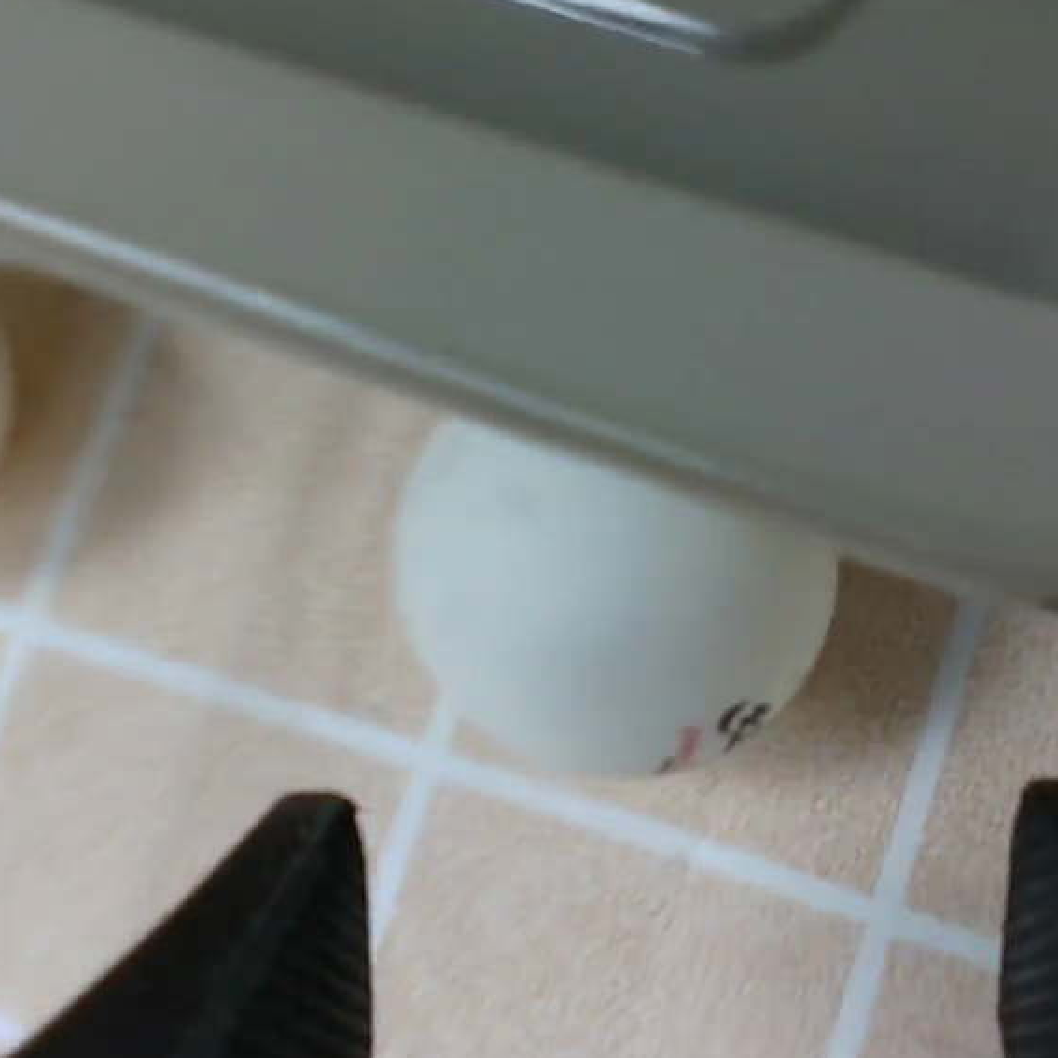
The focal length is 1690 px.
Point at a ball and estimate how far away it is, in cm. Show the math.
Position in the image: (614, 607)
Edge pixels: (394, 557), (796, 688)
Apparent size = sqrt((796 - 394)^2 + (688 - 557)^2) = 423 px
True size: about 3.7 cm
Depth = focal length * true size / apparent size = 1690 * 3.7 / 423 = 14.8 cm
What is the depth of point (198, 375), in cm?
18.5
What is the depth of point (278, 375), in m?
0.184
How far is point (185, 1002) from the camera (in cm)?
8.8
